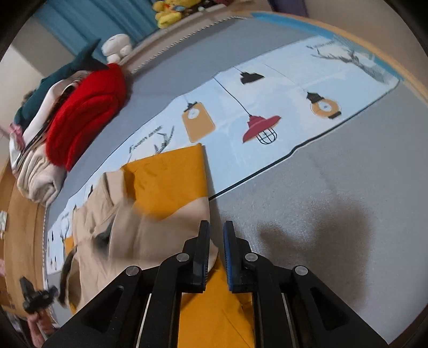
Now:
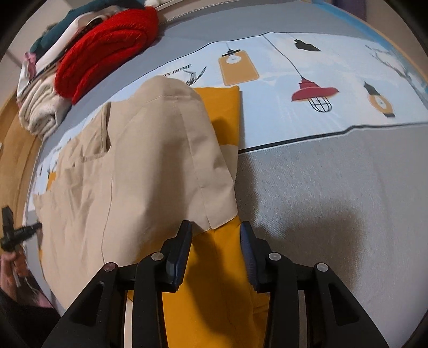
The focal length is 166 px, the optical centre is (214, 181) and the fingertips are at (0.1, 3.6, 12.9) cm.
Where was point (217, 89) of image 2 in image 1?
[185, 149]
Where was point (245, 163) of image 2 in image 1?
[215, 207]
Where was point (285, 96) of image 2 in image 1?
[237, 140]
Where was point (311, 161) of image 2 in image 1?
[265, 190]
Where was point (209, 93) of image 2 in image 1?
[179, 155]
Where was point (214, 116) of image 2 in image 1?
[187, 176]
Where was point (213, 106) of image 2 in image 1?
[184, 168]
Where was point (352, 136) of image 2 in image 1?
[297, 156]
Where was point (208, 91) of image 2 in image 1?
[178, 154]
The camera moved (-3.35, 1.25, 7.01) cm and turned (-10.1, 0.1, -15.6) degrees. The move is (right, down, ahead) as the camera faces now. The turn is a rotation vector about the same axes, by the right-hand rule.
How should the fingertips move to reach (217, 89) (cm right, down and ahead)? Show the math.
Same point in image 1: (185, 149)
Lens distortion: too large to triangulate
Depth ≈ 21.6 cm
Right of the camera ≈ 0.5 cm
Down from the camera ≈ -13.6 cm
From the fingertips = (right, down, depth) - fingertips = (0.5, -13.6, 21.6) - (0.1, 3.6, 12.9) = (0.4, -17.2, 8.7) cm
Between the fingers? no
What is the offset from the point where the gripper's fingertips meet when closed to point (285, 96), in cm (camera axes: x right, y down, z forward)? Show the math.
Same point in image 1: (237, 140)
Lens distortion: too large to triangulate
Depth ≈ 19.1 cm
Right of the camera ≈ 9.7 cm
Down from the camera ≈ -11.6 cm
From the fingertips = (right, down, depth) - fingertips = (9.7, -11.6, 19.1) - (0.1, 3.6, 12.9) = (9.6, -15.2, 6.2) cm
Between the fingers? no
